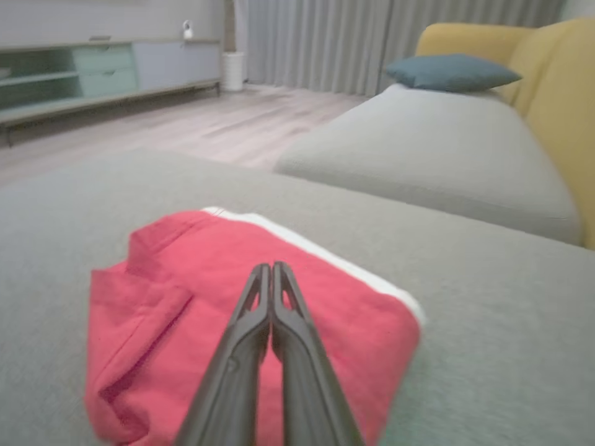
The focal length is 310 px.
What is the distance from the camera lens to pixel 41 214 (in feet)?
1.020

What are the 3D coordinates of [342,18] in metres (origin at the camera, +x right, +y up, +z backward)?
(0.461, 2.141, -3.385)

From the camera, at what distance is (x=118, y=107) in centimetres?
252.1

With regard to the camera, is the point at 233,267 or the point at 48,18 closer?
the point at 233,267

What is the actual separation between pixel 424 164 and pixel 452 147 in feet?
0.355

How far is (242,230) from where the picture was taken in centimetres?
19.9

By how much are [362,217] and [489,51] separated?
8.587ft

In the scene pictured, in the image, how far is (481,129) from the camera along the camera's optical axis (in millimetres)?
817

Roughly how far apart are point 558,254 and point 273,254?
0.296m

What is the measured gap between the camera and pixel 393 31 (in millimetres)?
3284

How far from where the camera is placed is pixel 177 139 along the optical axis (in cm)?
181.5

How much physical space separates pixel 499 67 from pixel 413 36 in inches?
83.09

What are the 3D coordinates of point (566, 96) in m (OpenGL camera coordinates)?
(0.715, 0.335, -0.876)

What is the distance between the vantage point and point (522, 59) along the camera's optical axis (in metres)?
1.654

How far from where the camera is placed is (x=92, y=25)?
6.846 ft

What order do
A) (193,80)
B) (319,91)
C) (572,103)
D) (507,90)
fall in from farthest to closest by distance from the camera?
(319,91) > (193,80) > (507,90) > (572,103)

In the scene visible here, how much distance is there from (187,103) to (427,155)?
8.711ft

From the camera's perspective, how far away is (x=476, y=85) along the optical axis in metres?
1.473

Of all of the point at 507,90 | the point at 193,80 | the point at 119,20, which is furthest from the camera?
the point at 193,80

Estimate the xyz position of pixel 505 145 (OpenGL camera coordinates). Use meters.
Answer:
(0.458, 0.171, -0.726)

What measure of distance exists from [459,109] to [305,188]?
0.846 metres

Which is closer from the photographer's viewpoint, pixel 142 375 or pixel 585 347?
pixel 142 375

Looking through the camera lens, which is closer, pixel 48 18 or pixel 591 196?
pixel 591 196
